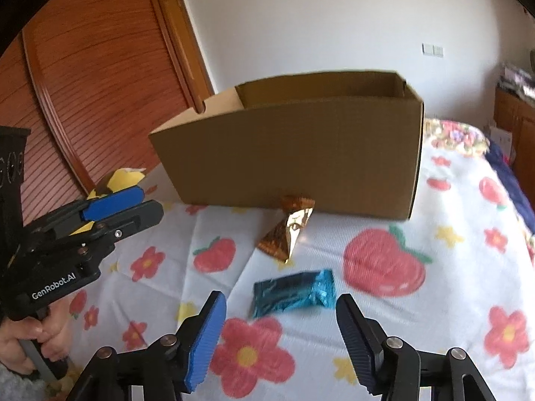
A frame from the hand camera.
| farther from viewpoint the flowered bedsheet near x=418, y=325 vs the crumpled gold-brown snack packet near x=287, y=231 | crumpled gold-brown snack packet |
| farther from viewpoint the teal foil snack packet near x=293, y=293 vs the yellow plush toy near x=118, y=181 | yellow plush toy |
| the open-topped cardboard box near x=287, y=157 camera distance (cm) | 19.6 |
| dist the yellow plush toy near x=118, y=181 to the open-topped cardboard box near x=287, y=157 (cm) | 62.0 |
